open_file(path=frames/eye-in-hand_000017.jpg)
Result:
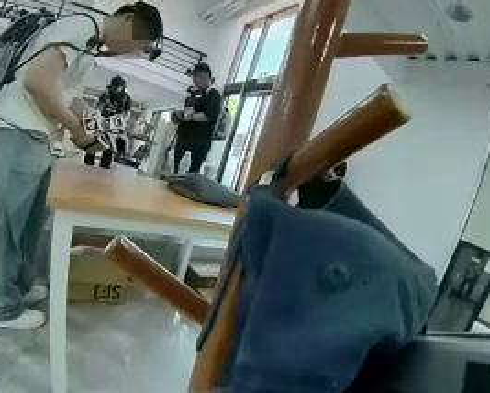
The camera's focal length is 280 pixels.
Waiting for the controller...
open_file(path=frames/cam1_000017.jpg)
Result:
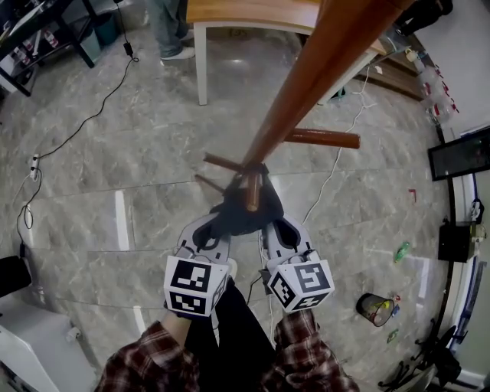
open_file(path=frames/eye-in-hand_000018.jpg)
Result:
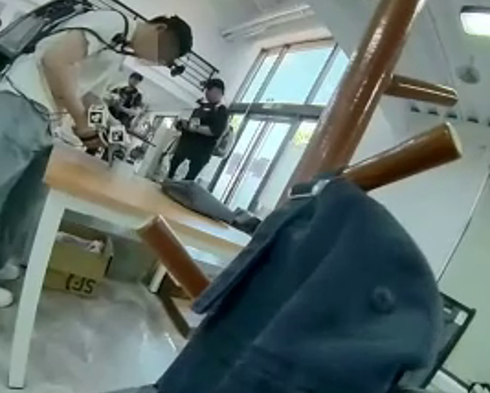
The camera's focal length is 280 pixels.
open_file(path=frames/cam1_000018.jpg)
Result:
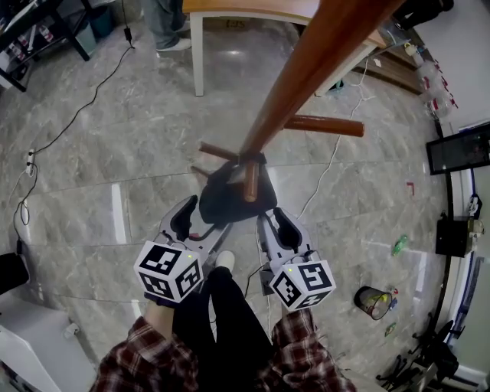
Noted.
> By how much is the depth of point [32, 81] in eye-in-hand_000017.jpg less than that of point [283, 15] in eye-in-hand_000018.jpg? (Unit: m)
4.61 meters
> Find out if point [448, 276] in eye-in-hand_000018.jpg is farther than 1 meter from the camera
yes
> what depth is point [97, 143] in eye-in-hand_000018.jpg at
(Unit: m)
1.16 meters
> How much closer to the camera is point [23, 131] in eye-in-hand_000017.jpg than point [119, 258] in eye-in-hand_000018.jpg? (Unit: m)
0.94 meters
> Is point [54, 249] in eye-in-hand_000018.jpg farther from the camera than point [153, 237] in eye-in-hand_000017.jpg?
no
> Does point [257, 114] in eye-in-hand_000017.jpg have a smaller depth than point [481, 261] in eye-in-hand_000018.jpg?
no
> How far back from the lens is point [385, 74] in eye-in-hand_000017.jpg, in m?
2.97 meters
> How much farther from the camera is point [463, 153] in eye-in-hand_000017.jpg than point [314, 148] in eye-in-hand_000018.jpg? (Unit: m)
2.24 meters
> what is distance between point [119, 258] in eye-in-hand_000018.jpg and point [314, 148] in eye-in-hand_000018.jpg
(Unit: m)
1.95 meters
